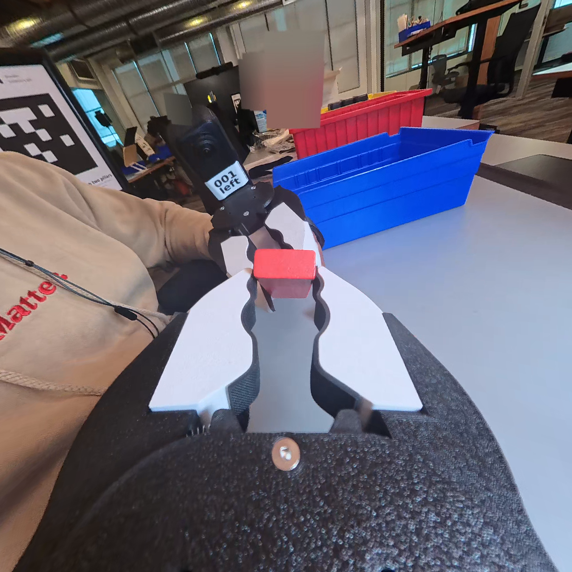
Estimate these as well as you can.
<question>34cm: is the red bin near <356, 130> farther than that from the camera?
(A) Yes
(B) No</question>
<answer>(A) Yes</answer>
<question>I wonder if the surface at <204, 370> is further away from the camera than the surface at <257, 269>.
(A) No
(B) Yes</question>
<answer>(A) No</answer>
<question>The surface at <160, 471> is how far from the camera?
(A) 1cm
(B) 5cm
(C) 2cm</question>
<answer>(B) 5cm</answer>
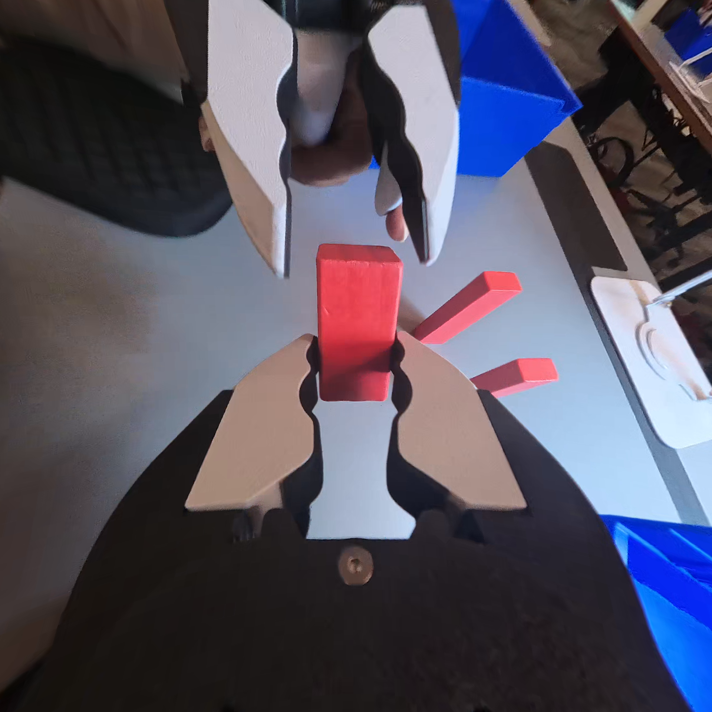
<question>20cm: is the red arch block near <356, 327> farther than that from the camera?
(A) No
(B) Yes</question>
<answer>(A) No</answer>
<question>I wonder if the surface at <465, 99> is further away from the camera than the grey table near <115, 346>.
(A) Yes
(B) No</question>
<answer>(A) Yes</answer>
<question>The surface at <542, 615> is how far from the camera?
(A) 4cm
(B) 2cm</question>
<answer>(A) 4cm</answer>
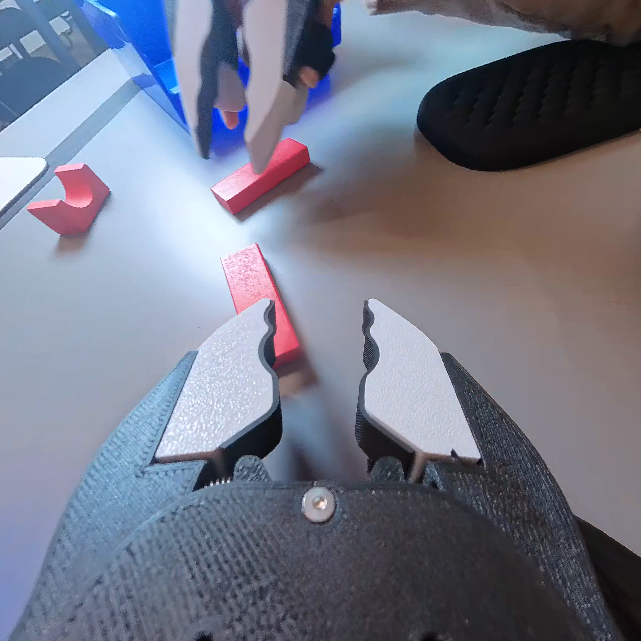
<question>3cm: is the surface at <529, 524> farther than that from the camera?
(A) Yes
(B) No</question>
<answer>(A) Yes</answer>
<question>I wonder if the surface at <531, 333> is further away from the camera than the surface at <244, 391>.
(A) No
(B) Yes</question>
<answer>(B) Yes</answer>
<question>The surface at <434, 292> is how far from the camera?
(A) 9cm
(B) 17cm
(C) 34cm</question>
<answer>(B) 17cm</answer>
